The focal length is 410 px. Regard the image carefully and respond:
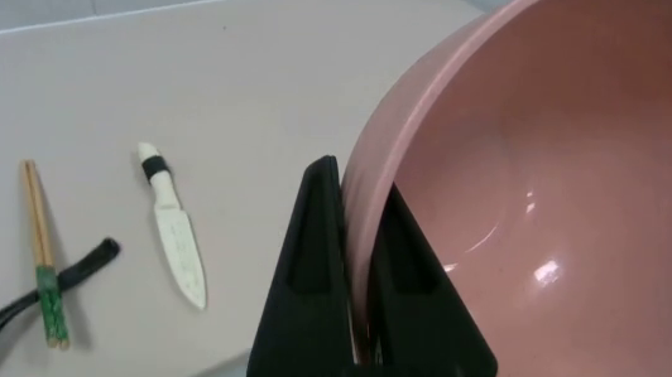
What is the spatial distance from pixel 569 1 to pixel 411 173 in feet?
0.215

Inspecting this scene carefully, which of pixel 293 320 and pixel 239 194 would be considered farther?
pixel 239 194

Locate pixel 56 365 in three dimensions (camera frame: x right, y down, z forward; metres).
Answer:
(-0.194, 0.123, 0.269)

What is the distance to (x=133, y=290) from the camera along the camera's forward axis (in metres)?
0.316

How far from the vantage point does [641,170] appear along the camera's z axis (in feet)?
0.505

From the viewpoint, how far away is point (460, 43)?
0.090m

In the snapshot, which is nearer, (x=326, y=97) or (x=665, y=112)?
(x=665, y=112)

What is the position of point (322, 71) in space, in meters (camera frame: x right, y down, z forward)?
(-0.022, -0.174, 0.611)

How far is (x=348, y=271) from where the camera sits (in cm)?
8.6

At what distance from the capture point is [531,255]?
6.49 inches

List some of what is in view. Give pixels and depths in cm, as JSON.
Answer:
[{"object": "small white knife", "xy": [177, 232], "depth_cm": 35.3}]

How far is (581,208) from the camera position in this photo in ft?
0.533

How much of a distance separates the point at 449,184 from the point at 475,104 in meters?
0.030

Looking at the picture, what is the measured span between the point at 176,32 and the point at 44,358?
1.685 feet

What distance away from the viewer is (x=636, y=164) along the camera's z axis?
0.505 ft

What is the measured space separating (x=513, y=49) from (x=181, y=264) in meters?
0.290

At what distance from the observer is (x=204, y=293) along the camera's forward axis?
0.316 m

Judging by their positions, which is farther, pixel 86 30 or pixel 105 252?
pixel 86 30
